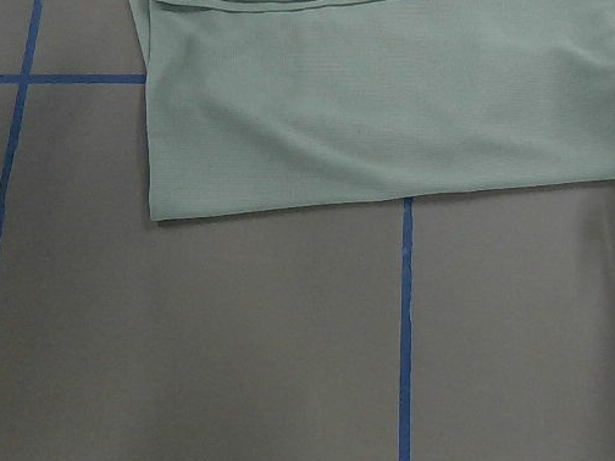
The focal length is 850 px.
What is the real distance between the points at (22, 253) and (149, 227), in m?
0.123
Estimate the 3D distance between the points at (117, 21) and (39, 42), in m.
0.082
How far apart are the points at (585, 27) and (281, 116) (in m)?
0.332
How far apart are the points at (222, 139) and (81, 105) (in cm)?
15.9
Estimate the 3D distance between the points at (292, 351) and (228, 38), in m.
0.332
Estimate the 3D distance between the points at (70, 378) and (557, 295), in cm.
46.1
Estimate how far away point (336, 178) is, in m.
0.851
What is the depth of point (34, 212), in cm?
84.3
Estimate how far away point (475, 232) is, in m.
0.838
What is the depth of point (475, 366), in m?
0.795
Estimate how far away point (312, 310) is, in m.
0.816
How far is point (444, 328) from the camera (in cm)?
80.6
